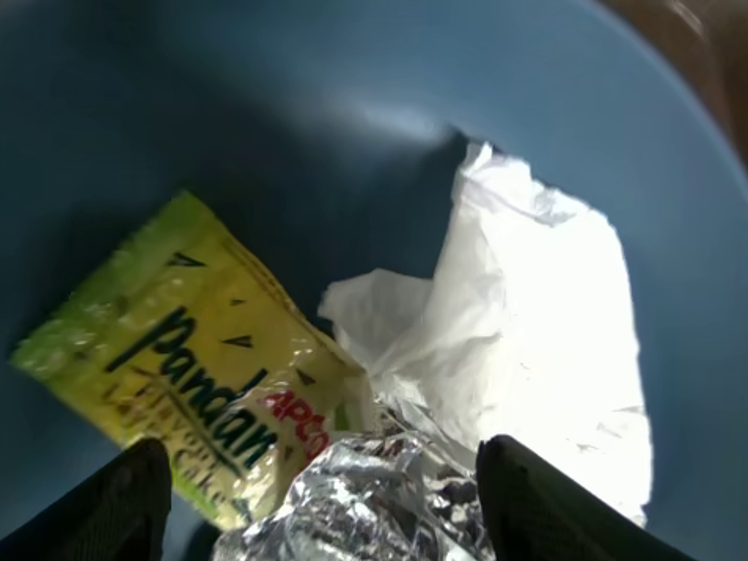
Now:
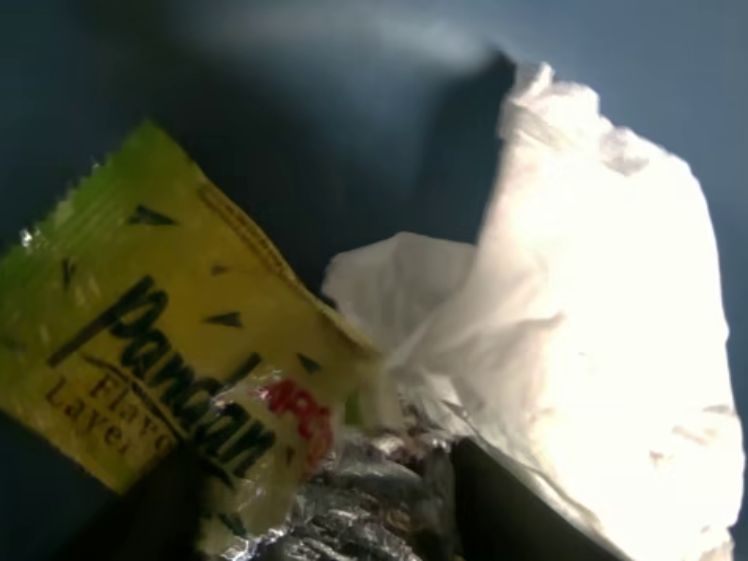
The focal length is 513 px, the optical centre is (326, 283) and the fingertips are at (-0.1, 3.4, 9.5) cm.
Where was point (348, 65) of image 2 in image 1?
[338, 142]
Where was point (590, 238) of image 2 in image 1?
[523, 277]
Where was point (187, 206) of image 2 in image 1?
[213, 253]
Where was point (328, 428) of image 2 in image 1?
[321, 432]
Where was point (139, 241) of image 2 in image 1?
[175, 279]
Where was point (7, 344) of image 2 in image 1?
[75, 355]
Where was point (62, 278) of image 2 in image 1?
[117, 307]
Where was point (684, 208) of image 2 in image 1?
[600, 254]
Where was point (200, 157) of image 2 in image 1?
[223, 216]
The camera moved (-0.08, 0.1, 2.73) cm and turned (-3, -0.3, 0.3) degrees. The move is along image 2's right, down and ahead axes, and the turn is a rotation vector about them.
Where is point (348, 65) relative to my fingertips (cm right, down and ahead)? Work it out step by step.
Match in image 1: (338, 142)
Lens distortion: small
With the camera's turn undone = (338, 142) rotated by (3, 0.3, -0.3) degrees = (340, 113)
Shift in y = 113 - 65 = 48 px
Pixels from centre = 113 - 283 = -170 px
Depth = (focal length * move down - pixels from centre * move ahead) / shift = (513 * 0.1 - (-170) * 2.73) / 48 = (51.3 - (-464.1)) / 48 = 515.4 / 48 = 10.7 cm
Right of the camera = (x - centre x) * depth / focal length = (348 - 326) * 10.7 / 513 = 0.5 cm
Down from the camera = (y - centre y) * depth / focal length = (65 - 283) * 10.7 / 513 = -4.5 cm
Offset = (right, down, depth) - fingertips = (0.5, -4.5, 10.7) - (-0.1, 3.4, 9.5) = (0.6, -7.9, 1.2) cm
Would closing now pinch that exact spot? no
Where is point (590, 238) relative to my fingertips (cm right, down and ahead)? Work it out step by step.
Match in image 1: (523, 277)
Lens distortion: small
With the camera's turn undone = (523, 277) rotated by (3, 0.3, -0.3) degrees = (526, 249)
Shift in x = 526 - 590 = -64 px
Pixels from centre = 526 - 326 = 200 px
Depth = (focal length * move right - pixels from centre * move ahead) / shift = (513 * (-0.08) - 200 * 2.73) / (-64) = (-41.04 - 546) / (-64) = -587.04 / (-64) = 9.2 cm
Right of the camera = (x - centre x) * depth / focal length = (590 - 326) * 9.2 / 513 = 4.7 cm
Down from the camera = (y - centre y) * depth / focal length = (238 - 283) * 9.2 / 513 = -0.8 cm
Offset = (right, down, depth) - fingertips = (4.7, -0.8, 9.2) - (-0.1, 3.4, 9.5) = (4.8, -4.2, -0.3) cm
Would closing now pinch that exact spot? no
